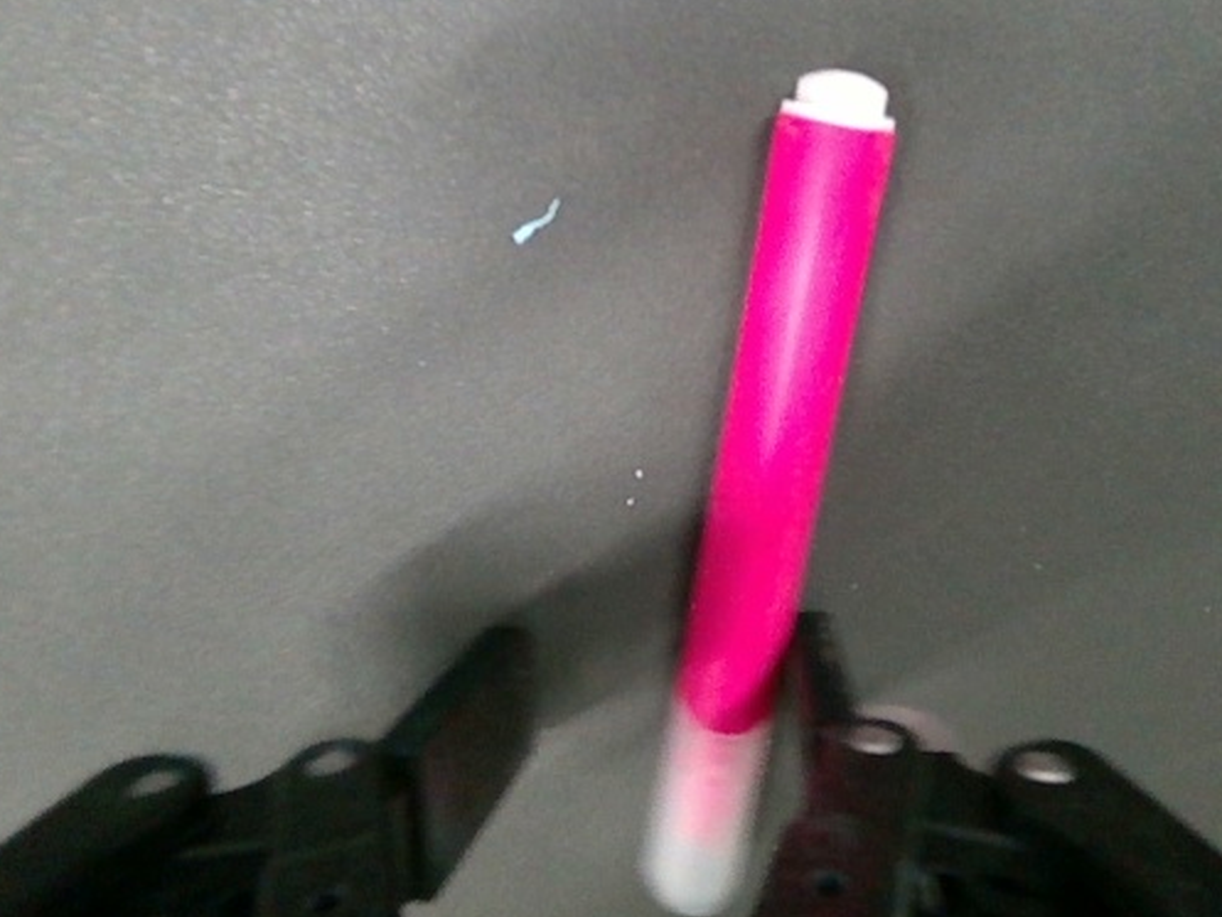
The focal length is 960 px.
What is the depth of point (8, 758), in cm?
15.4
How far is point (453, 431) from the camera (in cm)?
14.4
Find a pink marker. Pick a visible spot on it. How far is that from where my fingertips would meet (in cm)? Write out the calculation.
Where the fingertips would meet: at (658, 707), depth ≈ 16.4 cm
Pink marker: at (834, 138), depth ≈ 12.5 cm
Forward = object depth - fingertip depth = 12.5 - 16.4 = -3.9 cm
Right of the fingertips ≈ 2.6 cm
Down from the fingertips ≈ -9.0 cm
Total distance = sqrt(forward^2 + right^2 + down^2) = sqrt((-3.9)^2 + 2.6^2 + (-9.0)^2) = 10.1 cm
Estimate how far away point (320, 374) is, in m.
0.141
